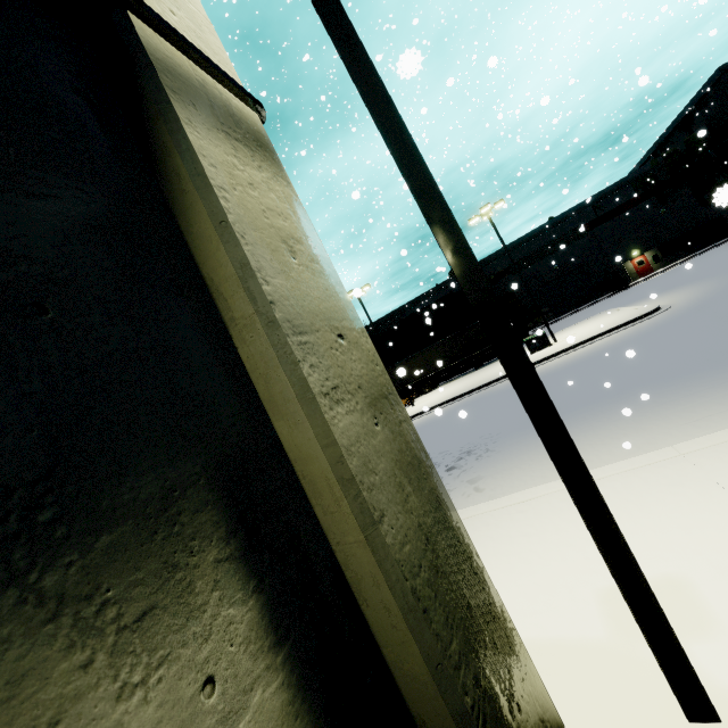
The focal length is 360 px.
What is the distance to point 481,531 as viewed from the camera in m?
5.84

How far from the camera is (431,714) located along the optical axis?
1.40 meters

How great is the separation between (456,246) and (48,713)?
2.67 metres

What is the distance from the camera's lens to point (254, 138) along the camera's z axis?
85.7 inches

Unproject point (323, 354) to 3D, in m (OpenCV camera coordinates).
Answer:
(-0.19, -0.05, 1.70)

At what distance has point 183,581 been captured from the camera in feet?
3.12

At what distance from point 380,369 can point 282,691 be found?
60.3 inches

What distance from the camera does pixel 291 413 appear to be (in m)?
1.47

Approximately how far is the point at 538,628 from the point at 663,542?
1660 millimetres

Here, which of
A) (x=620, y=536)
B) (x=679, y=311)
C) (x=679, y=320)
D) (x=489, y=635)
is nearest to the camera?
(x=489, y=635)

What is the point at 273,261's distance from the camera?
169cm

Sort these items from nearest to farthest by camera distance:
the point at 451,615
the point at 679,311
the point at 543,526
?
the point at 451,615, the point at 543,526, the point at 679,311

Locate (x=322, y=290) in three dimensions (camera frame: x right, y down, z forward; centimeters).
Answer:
(-23, -41, 202)

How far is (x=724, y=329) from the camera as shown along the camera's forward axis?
1071 cm

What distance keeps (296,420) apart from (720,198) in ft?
13.5

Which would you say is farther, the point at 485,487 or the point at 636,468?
the point at 485,487

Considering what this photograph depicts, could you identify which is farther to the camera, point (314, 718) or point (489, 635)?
point (489, 635)

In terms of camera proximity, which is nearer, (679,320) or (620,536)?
(620,536)

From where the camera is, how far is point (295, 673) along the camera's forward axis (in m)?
1.10

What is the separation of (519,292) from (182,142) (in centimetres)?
4930

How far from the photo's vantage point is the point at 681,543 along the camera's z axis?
3.76 metres

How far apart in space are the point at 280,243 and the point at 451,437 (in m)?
13.2

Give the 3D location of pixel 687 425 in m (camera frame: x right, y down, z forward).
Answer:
(5.77, 1.10, 6.48)
